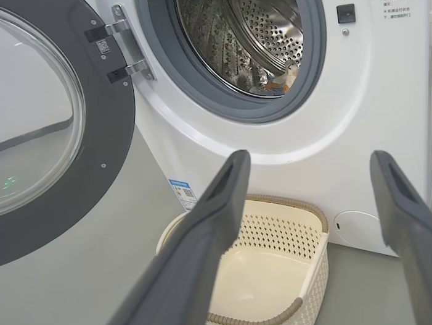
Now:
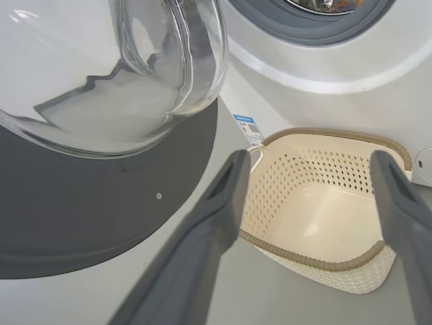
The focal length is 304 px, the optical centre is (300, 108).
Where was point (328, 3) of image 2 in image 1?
[263, 82]
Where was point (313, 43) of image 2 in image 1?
[247, 121]
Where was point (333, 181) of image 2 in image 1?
[262, 246]
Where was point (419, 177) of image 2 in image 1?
[337, 237]
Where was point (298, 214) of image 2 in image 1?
[228, 281]
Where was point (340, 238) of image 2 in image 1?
[267, 302]
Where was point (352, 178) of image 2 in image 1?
[280, 240]
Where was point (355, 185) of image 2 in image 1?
[283, 249]
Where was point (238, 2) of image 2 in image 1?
[183, 82]
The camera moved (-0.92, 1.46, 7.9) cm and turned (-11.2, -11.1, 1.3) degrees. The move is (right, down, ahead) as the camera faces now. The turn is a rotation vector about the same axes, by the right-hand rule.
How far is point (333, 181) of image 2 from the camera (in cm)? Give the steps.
In image 1: (262, 246)
Lens distortion: small
Without the rotation = (262, 246) rotated by (11.2, 11.1, -1.3) degrees = (324, 179)
Disparity in x = 324 - 333 = -9 px, too small to triangulate
Depth ≈ 57.9 cm
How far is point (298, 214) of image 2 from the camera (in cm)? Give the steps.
In image 1: (228, 281)
Lens distortion: small
Without the rotation = (228, 281) rotated by (11.2, 11.1, -1.3) degrees = (295, 207)
Disparity in y = 207 - 214 = -7 px, too small to triangulate
Depth ≈ 56.6 cm
